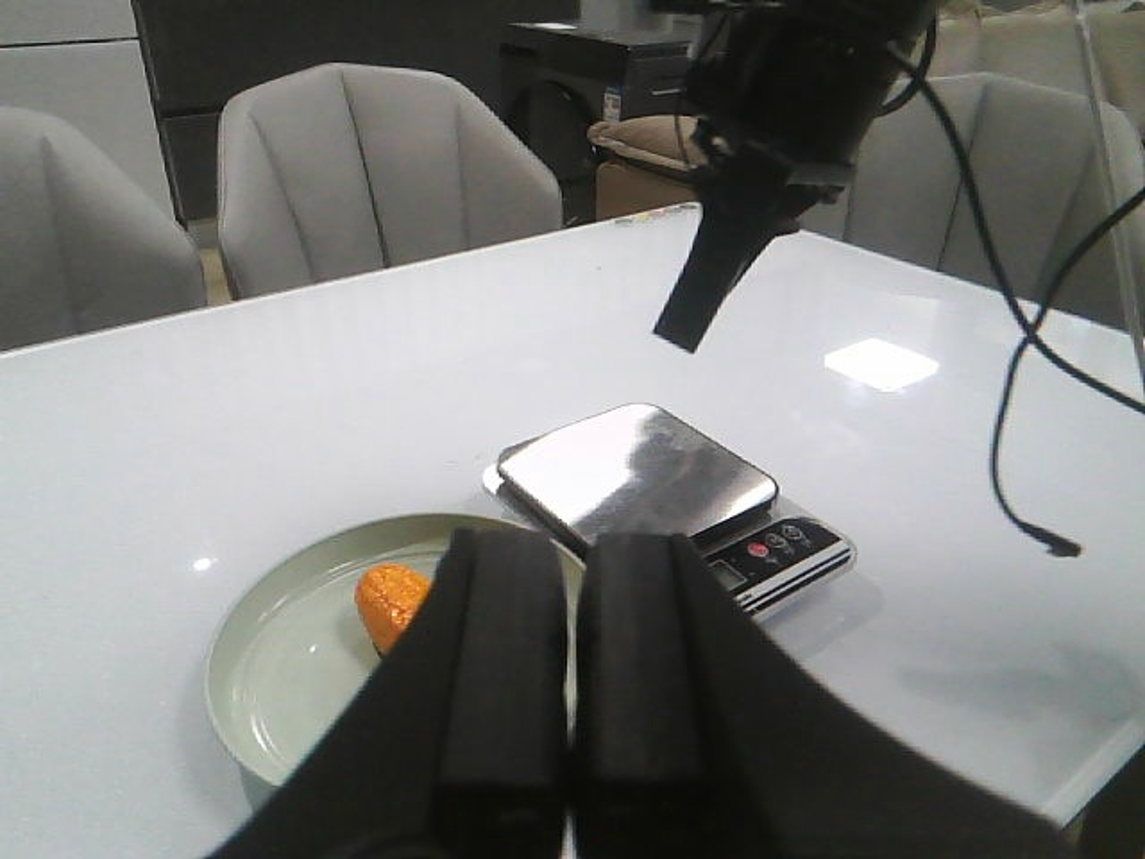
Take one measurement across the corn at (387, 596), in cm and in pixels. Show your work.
Real size ≈ 3.6 cm
Edges: (365, 628), (408, 568)
Size in pixels = √((408 − 365)² + (628 − 568)²) = 74 px
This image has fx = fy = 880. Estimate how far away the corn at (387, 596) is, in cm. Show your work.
Depth = focal length × real size ÷ size in pixels = 880 × 3.6 ÷ 74 = 42.8 cm
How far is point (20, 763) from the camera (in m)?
0.40
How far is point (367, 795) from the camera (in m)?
0.07
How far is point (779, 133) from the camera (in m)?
0.34
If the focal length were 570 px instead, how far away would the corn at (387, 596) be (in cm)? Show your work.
Depth = focal length × real size ÷ size in pixels = 570 × 3.6 ÷ 74 = 27.7 cm
